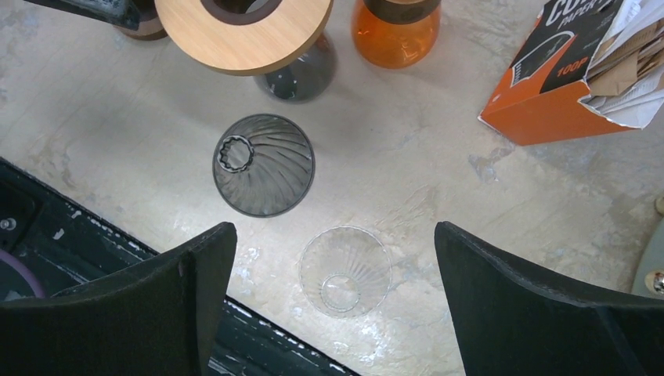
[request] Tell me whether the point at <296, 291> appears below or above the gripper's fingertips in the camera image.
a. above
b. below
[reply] b
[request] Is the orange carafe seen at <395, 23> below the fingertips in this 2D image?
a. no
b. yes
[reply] a
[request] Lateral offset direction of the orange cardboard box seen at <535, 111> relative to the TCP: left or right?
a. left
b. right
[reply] b
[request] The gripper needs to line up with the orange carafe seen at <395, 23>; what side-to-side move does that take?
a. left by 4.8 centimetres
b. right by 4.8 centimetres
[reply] b
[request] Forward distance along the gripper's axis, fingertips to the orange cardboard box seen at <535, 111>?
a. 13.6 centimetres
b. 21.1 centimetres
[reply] a
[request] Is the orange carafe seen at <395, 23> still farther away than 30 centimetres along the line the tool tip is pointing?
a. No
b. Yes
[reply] a
